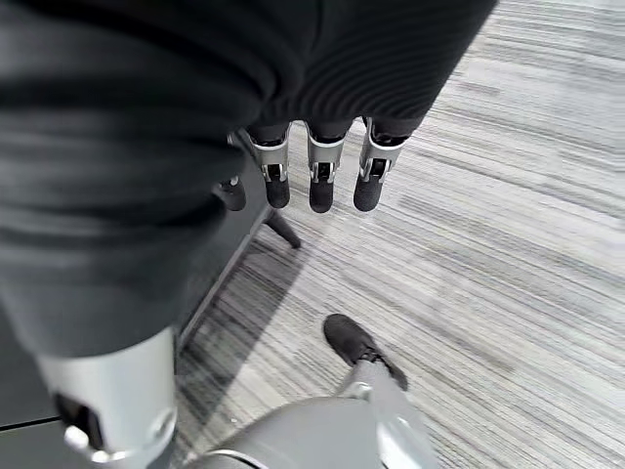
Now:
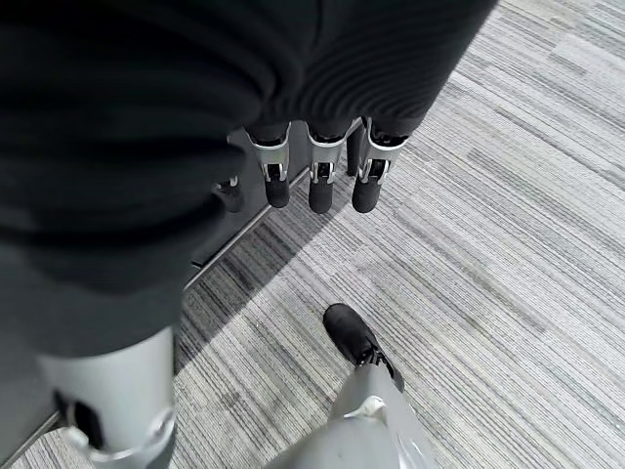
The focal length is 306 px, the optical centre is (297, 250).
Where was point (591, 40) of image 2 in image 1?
[497, 58]
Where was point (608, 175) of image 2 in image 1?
[544, 188]
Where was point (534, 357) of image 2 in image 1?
[508, 400]
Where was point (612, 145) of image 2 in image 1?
[541, 156]
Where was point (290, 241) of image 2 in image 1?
[254, 324]
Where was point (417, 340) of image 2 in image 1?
hidden
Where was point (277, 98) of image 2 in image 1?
on the gripper
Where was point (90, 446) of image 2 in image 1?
on the gripper
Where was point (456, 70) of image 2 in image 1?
hidden
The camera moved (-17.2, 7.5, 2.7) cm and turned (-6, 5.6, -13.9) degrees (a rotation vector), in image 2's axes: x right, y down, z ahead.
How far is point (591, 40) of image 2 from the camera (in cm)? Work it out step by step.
Same point in image 1: (497, 58)
Lens distortion: too large to triangulate
Estimated depth: about 67.5 cm
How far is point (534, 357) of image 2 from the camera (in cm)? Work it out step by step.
Same point in image 1: (508, 400)
Lens distortion: small
Corrected for the turn = (508, 400) rotated by (6, -5.6, 13.9) degrees = (424, 393)
Shift in x = 424 - 534 = -110 px
Pixels from centre = 424 - 297 = 127 px
Depth = (focal length * move right - pixels from centre * move ahead) / shift = (306 * (-17.2) - 127 * 2.7) / (-110) = (-5263.2 - 342.9) / (-110) = -5606.1 / (-110) = 51.0 cm
